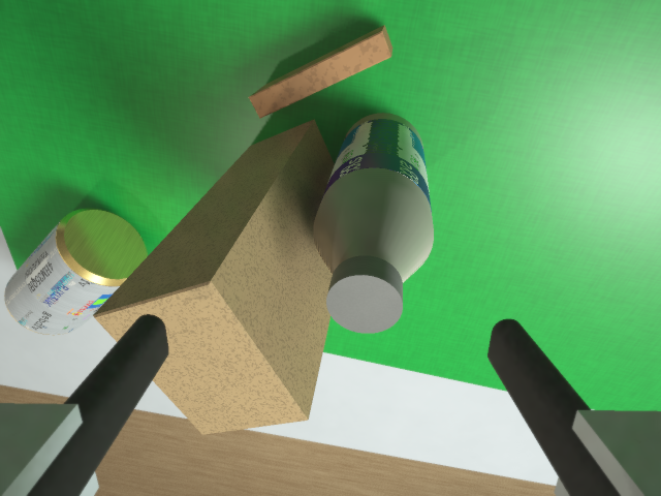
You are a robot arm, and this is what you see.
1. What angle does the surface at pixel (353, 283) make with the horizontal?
0 degrees
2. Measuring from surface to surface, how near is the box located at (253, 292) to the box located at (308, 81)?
2.0 cm
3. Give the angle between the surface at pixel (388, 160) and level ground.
90 degrees
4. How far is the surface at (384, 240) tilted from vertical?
27 degrees
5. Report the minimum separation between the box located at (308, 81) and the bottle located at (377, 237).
3.3 cm
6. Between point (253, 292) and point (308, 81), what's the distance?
14.5 cm
